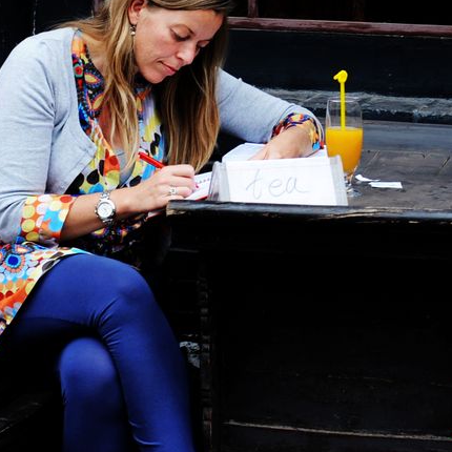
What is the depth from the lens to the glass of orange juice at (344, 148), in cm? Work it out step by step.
Edge pixels: (349, 99), (349, 187)
Real span parallel to the image plane ≈ 20.1 cm
Span in pixels = 187 - 99 = 88 px
Focal length ≈ 3200 px
Depth = focal length * real span / span in pixels = 3200 * 20.1 / 88 = 730.9 cm
